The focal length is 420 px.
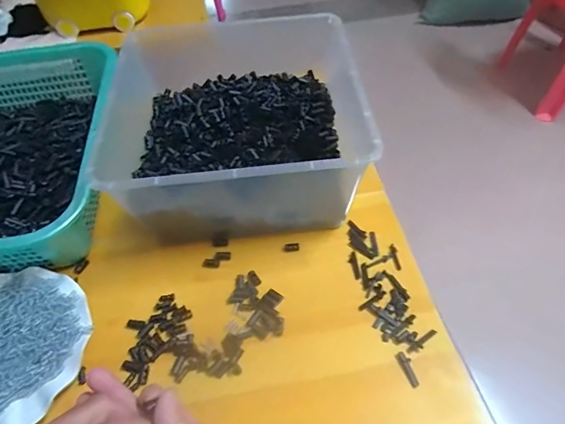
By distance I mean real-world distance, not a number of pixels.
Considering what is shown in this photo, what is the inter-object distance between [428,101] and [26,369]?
148.8 centimetres

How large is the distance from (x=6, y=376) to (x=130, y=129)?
0.977 feet

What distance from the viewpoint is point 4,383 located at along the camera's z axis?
41.3cm

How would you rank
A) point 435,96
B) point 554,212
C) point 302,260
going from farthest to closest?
point 435,96 → point 554,212 → point 302,260

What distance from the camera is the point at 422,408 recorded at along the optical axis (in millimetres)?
393

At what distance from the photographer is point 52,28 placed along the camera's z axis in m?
0.852

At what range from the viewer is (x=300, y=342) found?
17.35 inches

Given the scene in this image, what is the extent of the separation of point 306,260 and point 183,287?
149mm

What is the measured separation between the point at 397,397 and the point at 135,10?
2.828 ft

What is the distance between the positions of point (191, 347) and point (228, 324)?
0.148ft

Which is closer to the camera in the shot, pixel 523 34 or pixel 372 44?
pixel 523 34

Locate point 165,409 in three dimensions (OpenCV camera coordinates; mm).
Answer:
(-87, 146, 306)

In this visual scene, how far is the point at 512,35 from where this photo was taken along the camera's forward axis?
150.8cm

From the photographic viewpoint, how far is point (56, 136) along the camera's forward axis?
59.9 cm

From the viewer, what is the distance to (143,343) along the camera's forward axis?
446mm

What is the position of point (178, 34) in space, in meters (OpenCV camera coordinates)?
(-0.187, -0.317, 0.749)

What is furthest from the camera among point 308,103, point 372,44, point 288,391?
point 372,44

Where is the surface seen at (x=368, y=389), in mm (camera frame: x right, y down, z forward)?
(85, 177, 410)

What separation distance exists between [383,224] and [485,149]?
113.7cm

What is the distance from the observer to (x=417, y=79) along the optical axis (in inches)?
61.83

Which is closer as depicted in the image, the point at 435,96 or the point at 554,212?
the point at 554,212

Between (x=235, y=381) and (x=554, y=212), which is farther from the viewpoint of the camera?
(x=554, y=212)

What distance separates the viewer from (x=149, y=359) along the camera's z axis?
17.08 inches
